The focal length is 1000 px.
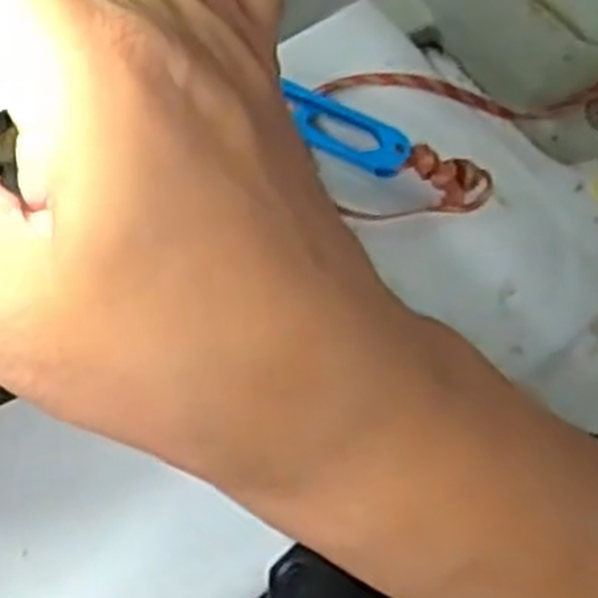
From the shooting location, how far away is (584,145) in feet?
1.326

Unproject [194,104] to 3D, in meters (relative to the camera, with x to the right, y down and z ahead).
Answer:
(-0.018, -0.034, 0.170)

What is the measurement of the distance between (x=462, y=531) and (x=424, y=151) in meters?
0.189

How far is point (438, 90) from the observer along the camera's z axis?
374mm

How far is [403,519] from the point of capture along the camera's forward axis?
19.1cm

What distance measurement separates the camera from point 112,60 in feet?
0.529

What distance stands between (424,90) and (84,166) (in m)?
0.234

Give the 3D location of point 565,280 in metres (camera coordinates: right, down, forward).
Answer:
(0.090, -0.007, 0.365)

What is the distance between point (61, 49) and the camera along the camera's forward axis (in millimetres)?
161

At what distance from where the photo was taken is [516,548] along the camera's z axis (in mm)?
198

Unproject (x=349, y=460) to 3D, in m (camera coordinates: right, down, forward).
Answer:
(0.008, 0.028, 0.186)

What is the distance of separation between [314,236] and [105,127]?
46mm

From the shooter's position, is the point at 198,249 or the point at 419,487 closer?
the point at 198,249

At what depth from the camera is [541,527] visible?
202mm

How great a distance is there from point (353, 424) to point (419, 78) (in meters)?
0.218

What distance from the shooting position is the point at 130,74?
162 millimetres

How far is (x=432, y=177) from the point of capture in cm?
35.6

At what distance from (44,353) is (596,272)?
250 millimetres

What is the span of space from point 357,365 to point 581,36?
208 millimetres

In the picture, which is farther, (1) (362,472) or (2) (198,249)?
(1) (362,472)
